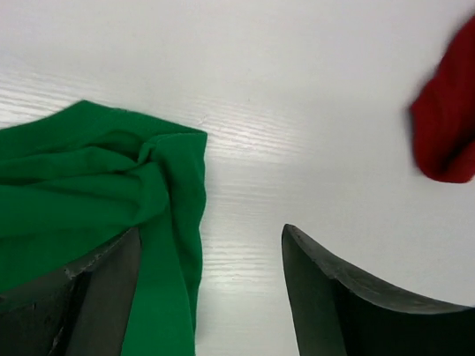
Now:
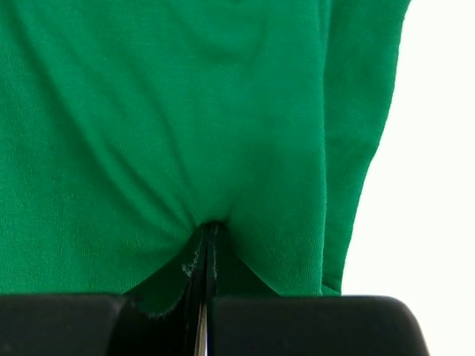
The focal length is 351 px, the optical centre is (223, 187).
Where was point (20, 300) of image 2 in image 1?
on the gripper
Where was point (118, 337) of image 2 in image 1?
on the gripper
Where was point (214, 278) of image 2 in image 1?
on the gripper
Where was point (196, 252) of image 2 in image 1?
on the gripper
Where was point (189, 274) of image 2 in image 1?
on the gripper
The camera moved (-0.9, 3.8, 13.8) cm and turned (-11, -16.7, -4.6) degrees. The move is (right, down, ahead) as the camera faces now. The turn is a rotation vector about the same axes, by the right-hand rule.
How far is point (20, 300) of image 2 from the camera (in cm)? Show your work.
Same point in image 1: it moves with the camera, so can't triangulate
Depth ≈ 3.4 cm
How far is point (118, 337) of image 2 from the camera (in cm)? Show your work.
Same point in image 1: it moves with the camera, so can't triangulate
Depth ≈ 3.4 cm
